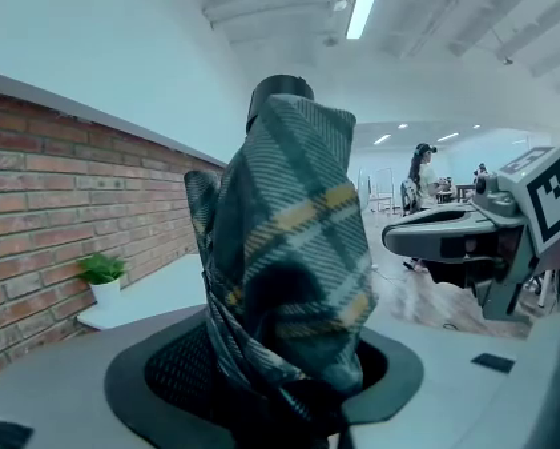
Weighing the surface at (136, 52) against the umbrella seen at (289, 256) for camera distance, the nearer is the umbrella seen at (289, 256).
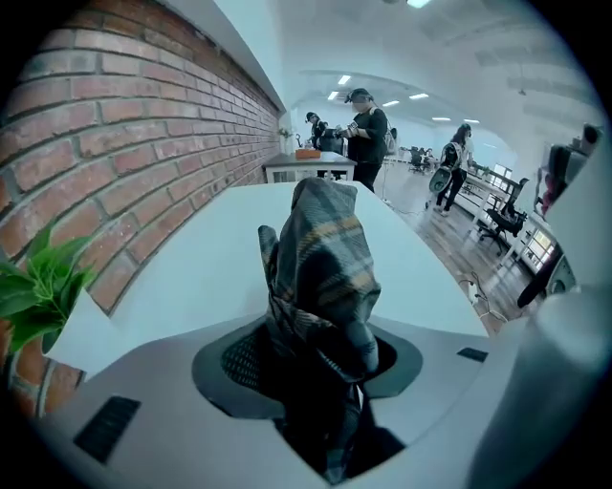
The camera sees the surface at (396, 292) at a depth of nineteen centimetres.
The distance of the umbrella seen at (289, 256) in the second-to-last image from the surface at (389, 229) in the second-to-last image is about seventeen centimetres.
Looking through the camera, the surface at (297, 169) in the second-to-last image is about eight centimetres away.
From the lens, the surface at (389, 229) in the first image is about twenty centimetres away.
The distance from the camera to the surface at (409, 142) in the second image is three hundred seventy-nine centimetres.
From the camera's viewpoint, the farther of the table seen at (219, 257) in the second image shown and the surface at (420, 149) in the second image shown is the surface at (420, 149) in the second image shown.
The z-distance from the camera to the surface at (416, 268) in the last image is twenty-two centimetres.
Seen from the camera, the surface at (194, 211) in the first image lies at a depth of eleven centimetres.
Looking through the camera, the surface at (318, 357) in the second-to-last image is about seven centimetres away.
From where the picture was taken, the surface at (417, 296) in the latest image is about eighteen centimetres away.
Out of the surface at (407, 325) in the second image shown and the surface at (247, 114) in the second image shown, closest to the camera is the surface at (407, 325) in the second image shown.
